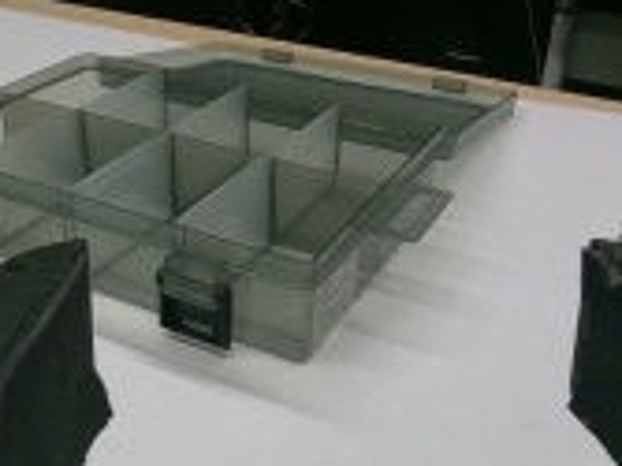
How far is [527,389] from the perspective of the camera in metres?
0.267

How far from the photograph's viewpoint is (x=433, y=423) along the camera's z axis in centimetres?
25.2

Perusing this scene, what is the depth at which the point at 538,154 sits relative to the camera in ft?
1.403

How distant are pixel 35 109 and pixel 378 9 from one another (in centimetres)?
169.8

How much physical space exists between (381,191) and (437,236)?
0.063m

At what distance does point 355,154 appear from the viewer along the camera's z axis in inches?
14.76

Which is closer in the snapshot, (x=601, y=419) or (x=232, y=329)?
(x=601, y=419)

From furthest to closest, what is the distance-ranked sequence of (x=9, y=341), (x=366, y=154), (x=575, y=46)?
(x=575, y=46), (x=366, y=154), (x=9, y=341)

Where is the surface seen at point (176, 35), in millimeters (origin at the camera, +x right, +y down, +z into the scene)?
(-103, -150, 615)

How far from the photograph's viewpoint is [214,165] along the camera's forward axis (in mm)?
328

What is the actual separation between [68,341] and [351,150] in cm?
29.8

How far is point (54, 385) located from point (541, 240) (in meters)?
0.299

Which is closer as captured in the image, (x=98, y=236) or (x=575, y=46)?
(x=98, y=236)

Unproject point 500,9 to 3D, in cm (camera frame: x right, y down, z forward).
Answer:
(42.5, -50.4, 185.8)

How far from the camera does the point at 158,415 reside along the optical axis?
0.809 feet

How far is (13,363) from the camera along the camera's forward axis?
0.070 metres

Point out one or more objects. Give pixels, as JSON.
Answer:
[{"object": "box", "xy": [188, 180]}]

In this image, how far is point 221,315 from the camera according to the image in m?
0.263
